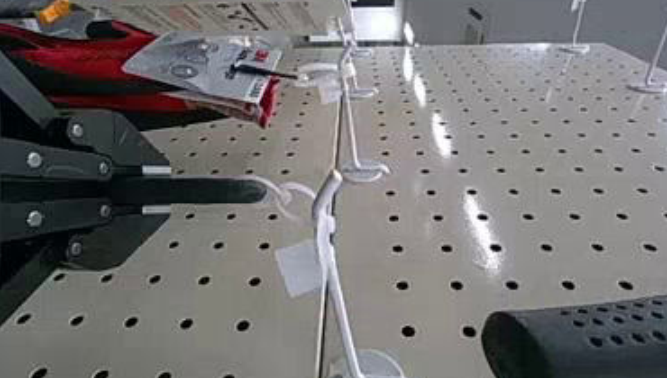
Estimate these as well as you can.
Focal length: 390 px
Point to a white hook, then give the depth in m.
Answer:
(339,306), 0.142 m
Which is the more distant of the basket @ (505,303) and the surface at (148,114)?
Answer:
I don't see the basket anywhere in the frame.
